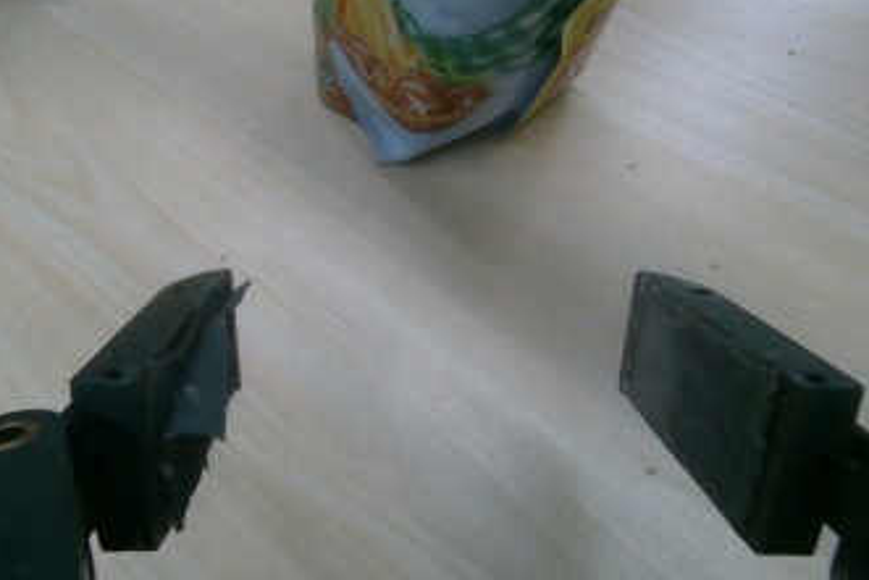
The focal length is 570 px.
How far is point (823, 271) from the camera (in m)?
0.152
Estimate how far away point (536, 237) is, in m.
0.163
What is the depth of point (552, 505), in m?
0.124
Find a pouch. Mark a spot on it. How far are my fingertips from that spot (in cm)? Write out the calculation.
Where the fingertips would meet: pixel (422, 298), depth ~ 11.2 cm
Pouch: pixel (463, 43), depth ~ 13.7 cm
Ahead = object depth - fingertip depth = 13.7 - 11.2 = 2.5 cm
Right of the fingertips ~ 1.2 cm
Down from the fingertips ~ -6.0 cm
Distance = sqrt(ahead**2 + right**2 + down**2) = sqrt(2.5**2 + 1.2**2 + (-6.0)**2) = 6.6 cm
